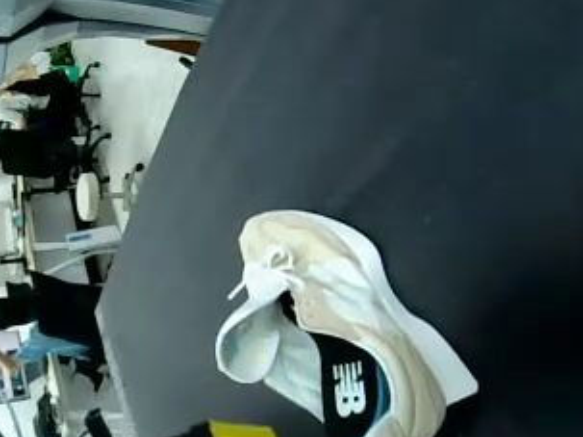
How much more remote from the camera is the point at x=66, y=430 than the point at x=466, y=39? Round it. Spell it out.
one hundred eighty centimetres
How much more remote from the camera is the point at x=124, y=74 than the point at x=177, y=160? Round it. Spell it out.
two hundred thirty-four centimetres
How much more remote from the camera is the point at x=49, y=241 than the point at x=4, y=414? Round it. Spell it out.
ninety-five centimetres
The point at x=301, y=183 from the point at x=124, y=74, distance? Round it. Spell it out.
three hundred ten centimetres
